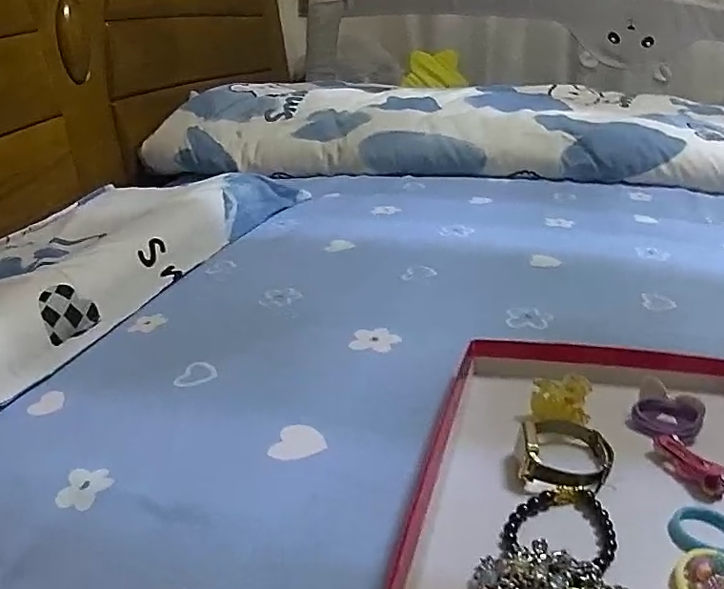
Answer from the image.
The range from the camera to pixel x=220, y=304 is 63.3 cm.
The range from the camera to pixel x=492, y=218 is 82.7 cm.
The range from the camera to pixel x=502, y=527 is 29.7 cm.
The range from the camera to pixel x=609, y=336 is 50.5 cm.
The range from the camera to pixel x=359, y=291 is 62.9 cm.
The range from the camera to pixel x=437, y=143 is 107.5 cm.
